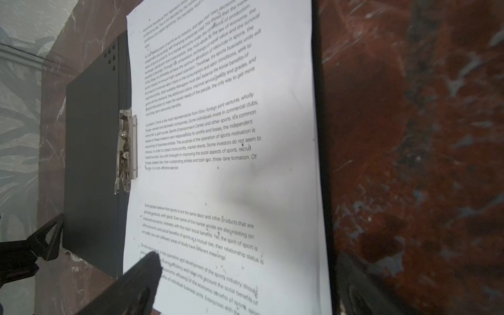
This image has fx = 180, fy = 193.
(1) How far ahead of the fingertips, along the approach axis, is the paper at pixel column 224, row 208 (inches)?
Solution: 1.7 in
(2) How far forward of the tool tip is the metal clip at pixel column 126, row 171, along the tool axis (inches)?
Solution: 5.0 in
(3) How far is the metal clip at pixel column 126, row 171 displaced sideways from the gripper fingers (inches)?
Solution: left: 5.6 in
